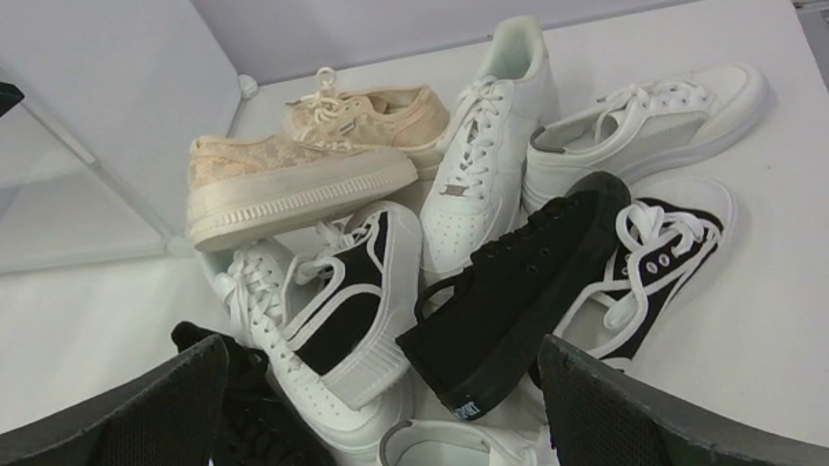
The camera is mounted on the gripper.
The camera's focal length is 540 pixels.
### Which side of the image would the white shoe at pixel (x=650, y=128) move toward on its way to the beige shoe at pixel (x=274, y=184), the left or the right?
[A] left
[B] right
A

### Would a 10 cm forward shift leave the gripper's fingertips short of the beige shoe at pixel (x=274, y=184)?
[A] Yes
[B] No
A

